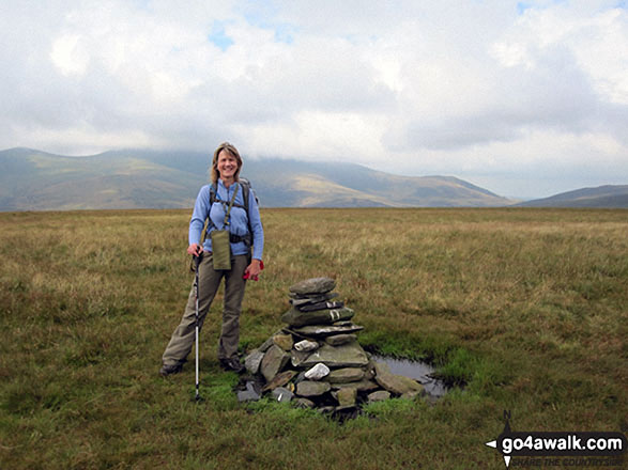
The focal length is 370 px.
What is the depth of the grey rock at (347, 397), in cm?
556.6
